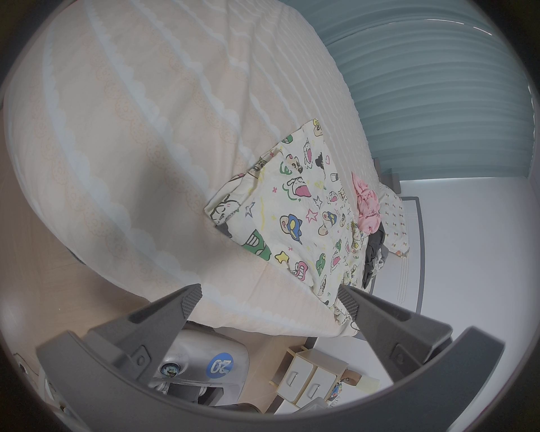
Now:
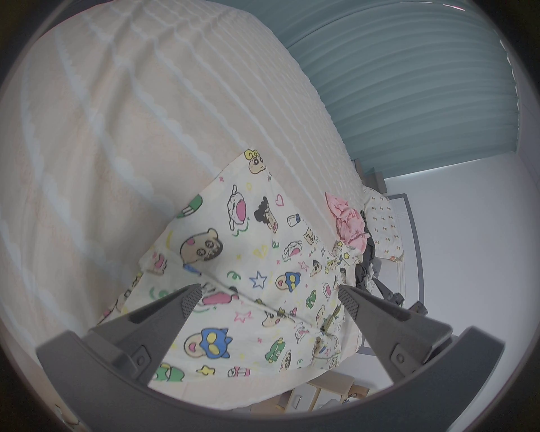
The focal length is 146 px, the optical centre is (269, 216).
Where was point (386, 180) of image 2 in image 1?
[401, 182]
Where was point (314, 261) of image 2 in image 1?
[343, 214]
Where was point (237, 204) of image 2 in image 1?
[307, 150]
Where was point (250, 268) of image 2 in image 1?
[313, 192]
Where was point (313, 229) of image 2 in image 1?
[344, 190]
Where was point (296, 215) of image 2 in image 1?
[336, 174]
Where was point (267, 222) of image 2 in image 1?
[322, 168]
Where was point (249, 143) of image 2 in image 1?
[312, 116]
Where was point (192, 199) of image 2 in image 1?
[288, 135]
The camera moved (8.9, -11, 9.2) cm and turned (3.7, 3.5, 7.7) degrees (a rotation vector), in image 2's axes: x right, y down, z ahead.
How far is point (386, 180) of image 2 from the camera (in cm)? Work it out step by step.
Same point in image 1: (401, 182)
Lens distortion: too large to triangulate
Depth by eye ≈ 144.6 cm
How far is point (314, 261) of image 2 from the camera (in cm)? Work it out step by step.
Same point in image 1: (343, 214)
Lens distortion: small
Without the rotation = (343, 214) rotated by (-3.7, -3.5, -7.7) degrees = (332, 214)
Parallax in y = 214 − 261 = -47 px
Pixels from centre = 214 − 216 = -2 px
Depth = (focal length × move down − pixels from centre × move ahead) ÷ parallax = (146 × (-11) − (-2) × 9.2) ÷ (-47) = (-1606 − (-18.4)) ÷ (-47) = -1587.6 ÷ (-47) = 33.8 cm
